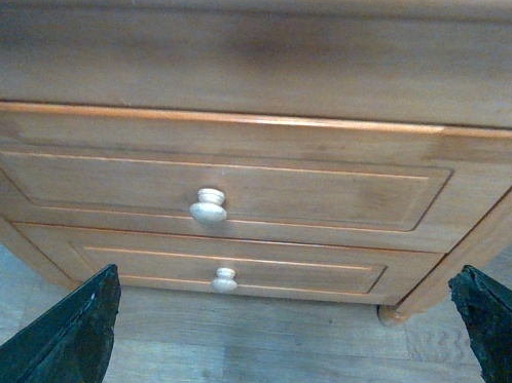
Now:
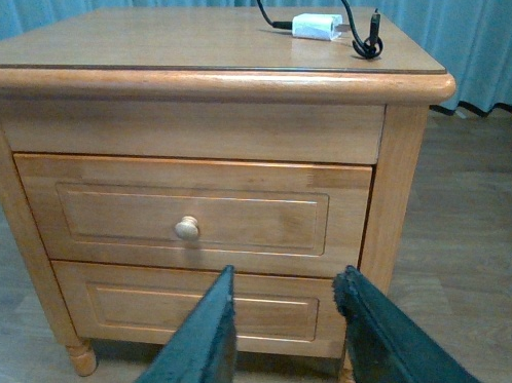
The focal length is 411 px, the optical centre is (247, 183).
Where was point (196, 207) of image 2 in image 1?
[223, 178]
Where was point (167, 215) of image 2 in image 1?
[174, 184]
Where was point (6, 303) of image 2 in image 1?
out of view
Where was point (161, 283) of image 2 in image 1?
[172, 247]
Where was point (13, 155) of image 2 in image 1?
out of view
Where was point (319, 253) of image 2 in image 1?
[407, 229]
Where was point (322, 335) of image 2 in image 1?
[379, 290]
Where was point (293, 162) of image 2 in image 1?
[405, 121]
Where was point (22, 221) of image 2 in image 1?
out of view
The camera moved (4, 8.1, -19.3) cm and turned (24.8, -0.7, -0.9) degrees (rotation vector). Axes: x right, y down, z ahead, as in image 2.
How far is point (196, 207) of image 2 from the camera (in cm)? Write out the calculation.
Match in image 1: (223, 178)
Lens distortion: small
With the camera's turn undone = (223, 178) rotated by (-24.8, 0.7, 0.9) degrees = (225, 366)
Shift in y = 366 - 207 = 159 px
Pixels from centre = 366 - 183 = 183 px
Depth = (focal length * move down - pixels from centre * move ahead) / shift = (411 * 8.1 - 183 * (-19.3)) / 159 = (3329.1 - (-3531.9)) / 159 = 6861 / 159 = 43.2 cm
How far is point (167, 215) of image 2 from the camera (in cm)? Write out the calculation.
Match in image 1: (174, 184)
Lens distortion: small
With the camera's turn undone = (174, 184) rotated by (-24.8, 0.7, 0.9) degrees = (171, 373)
Shift in y = 373 - 215 = 158 px
Pixels from centre = 373 - 183 = 190 px
Depth = (focal length * move down - pixels from centre * move ahead) / shift = (411 * 8.1 - 190 * (-19.3)) / 158 = (3329.1 - (-3667)) / 158 = 6996.1 / 158 = 44.3 cm
